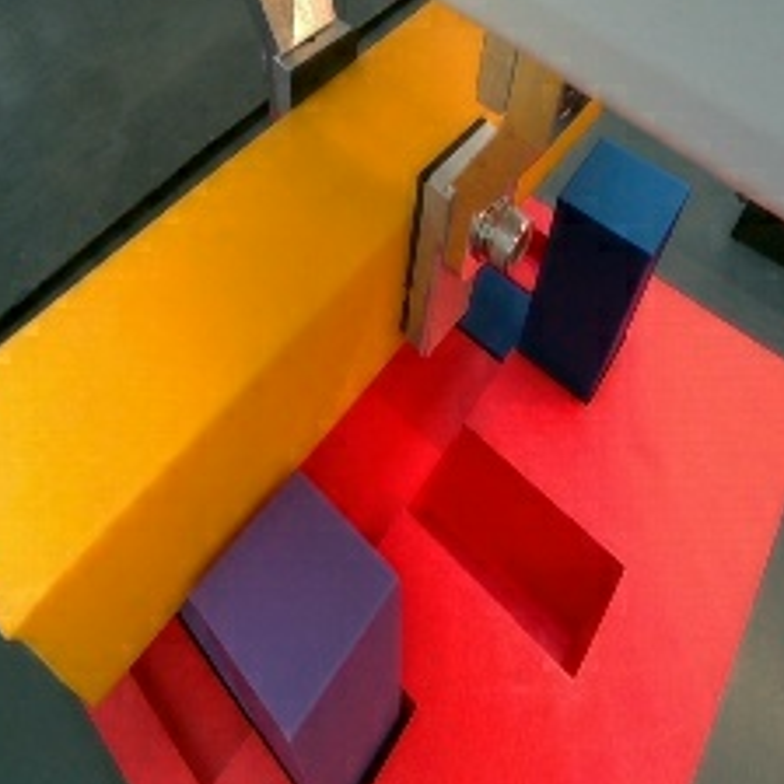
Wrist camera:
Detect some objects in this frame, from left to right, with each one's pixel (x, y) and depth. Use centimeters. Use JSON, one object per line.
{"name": "blue block", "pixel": [498, 309], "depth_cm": 23.4}
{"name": "blue block", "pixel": [617, 215], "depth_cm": 16.4}

